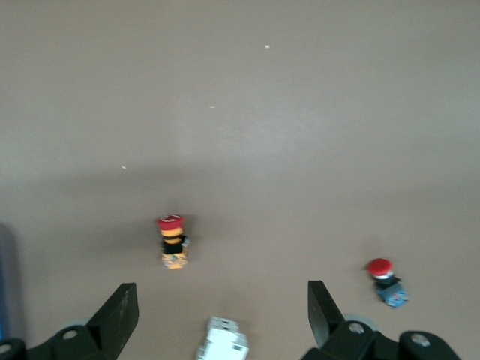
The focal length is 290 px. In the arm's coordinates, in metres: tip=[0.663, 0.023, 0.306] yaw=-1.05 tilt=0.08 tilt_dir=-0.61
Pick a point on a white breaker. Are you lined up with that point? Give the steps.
White breaker: pixel (223, 344)
Going straight down, the gripper lands at: (219, 202)
Error right in the image ≈ 0.002 m
Error up in the image ≈ -0.222 m
Image right, in the arm's axes = (cos(yaw), sin(yaw)) = (cos(-1.05), sin(-1.05)) = (0.498, -0.867)
Image up, in the arm's axes = (-sin(yaw), cos(yaw)) = (0.867, 0.498)
Move = error right × image right + error up × image up = 0.002 × (0.498, -0.867) + (-0.222) × (0.867, 0.498) = (-0.191, -0.112) m
Target = tip + move = (0.663, 0.023) + (-0.191, -0.112) = (0.472, -0.089) m
Length of the move = √((-0.191)² + (-0.112)²) = 0.221 m
Lined up (within 0.02 m)? 0.221 ≥ 0.02, so no
